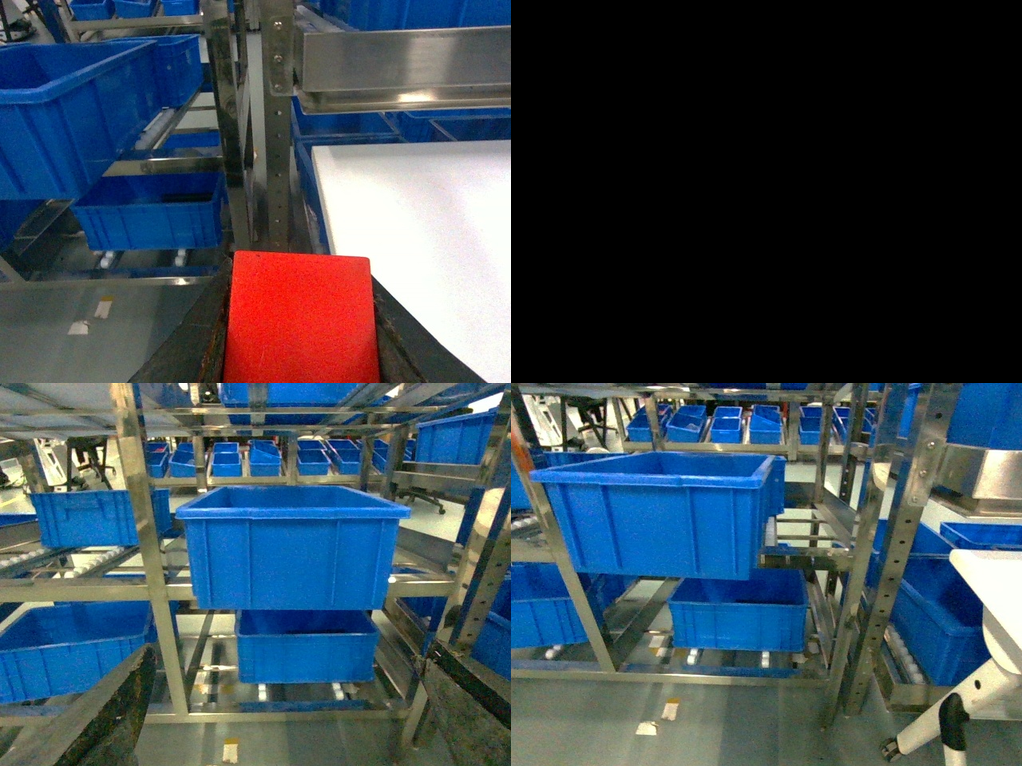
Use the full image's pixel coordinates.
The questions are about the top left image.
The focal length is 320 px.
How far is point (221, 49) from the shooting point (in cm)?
50.2

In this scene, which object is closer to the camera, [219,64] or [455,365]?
[455,365]

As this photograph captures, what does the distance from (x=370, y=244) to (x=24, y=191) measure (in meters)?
0.515

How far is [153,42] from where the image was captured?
0.805 metres

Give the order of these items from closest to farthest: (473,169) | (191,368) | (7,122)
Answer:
(191,368)
(7,122)
(473,169)

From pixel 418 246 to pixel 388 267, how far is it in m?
0.053

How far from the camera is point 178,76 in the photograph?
902 mm

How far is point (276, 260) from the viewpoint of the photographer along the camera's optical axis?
0.269ft

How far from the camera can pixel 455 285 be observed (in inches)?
13.50

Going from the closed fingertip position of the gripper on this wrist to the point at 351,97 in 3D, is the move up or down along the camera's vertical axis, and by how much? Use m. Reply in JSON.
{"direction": "up", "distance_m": 0.167}

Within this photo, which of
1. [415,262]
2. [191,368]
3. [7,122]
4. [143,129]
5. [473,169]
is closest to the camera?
[191,368]

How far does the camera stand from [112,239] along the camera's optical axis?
0.977m

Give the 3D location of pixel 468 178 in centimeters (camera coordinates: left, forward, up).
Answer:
(-30.1, 46.8, 3.0)

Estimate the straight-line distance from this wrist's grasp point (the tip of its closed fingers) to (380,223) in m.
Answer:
0.340

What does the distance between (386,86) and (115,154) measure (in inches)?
19.24

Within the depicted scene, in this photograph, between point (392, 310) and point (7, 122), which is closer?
point (392, 310)

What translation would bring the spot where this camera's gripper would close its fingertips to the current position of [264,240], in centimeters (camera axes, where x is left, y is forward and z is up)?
(0.5, 94.3, -11.3)

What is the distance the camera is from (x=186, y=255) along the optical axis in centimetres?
99.0

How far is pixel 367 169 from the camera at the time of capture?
1.604ft

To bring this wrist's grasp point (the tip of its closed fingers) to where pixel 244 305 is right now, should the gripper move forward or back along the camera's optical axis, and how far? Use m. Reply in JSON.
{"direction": "back", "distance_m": 0.024}

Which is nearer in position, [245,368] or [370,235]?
[245,368]

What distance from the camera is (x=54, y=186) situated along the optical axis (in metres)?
0.482

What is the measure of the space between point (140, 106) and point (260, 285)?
29.85 inches

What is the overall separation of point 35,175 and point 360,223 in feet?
1.557

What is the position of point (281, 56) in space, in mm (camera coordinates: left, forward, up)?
(-30, 534, 237)

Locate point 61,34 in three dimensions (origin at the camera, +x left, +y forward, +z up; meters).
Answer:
(0.719, 1.132, 0.586)
